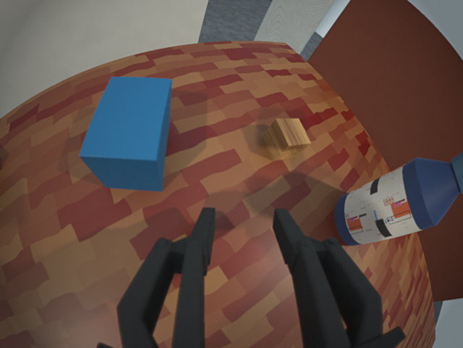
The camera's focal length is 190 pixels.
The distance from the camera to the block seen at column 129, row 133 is 9.2 centimetres.
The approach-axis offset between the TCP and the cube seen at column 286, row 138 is 5.2 centimetres.
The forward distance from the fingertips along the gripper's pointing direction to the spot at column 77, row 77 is 7.1 centimetres.
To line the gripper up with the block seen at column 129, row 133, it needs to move 6.5 centimetres to the left.
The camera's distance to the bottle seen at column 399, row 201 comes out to 10.6 centimetres.
